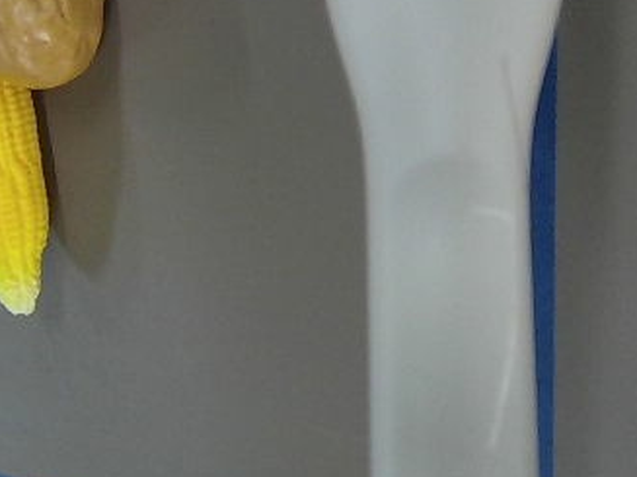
The depth of point x=203, y=275 is 15.9 in.
Going straight from point x=180, y=308 to point x=203, y=275 covers 0.9 in.
In the real scene, point x=474, y=123 and point x=90, y=32 are separated by 9.7 in, point to point.
Seen from the camera, of point x=180, y=308 and point x=0, y=331 the further one is point x=0, y=331.
Seen from the camera, point x=90, y=32 lies at a depth of 14.3 in.
From point x=0, y=331 to point x=587, y=263 it is 12.3 in.
